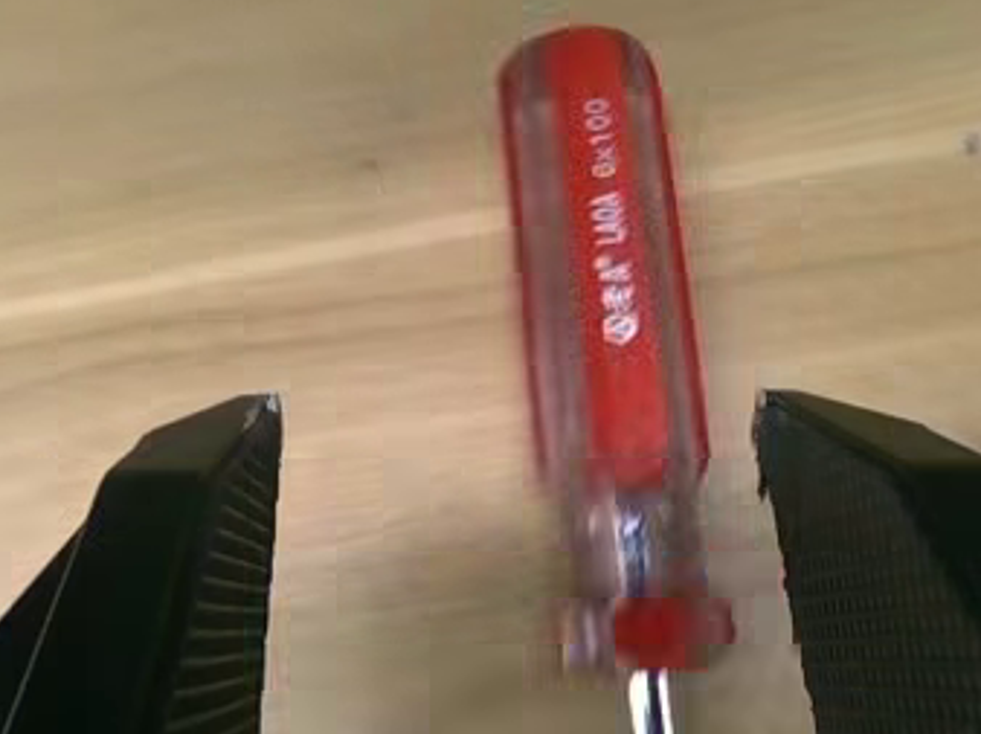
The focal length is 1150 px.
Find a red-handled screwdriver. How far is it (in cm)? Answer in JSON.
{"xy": [613, 355], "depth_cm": 14.7}
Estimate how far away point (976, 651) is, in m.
0.066
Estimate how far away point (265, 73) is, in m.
0.177
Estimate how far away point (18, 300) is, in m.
0.171
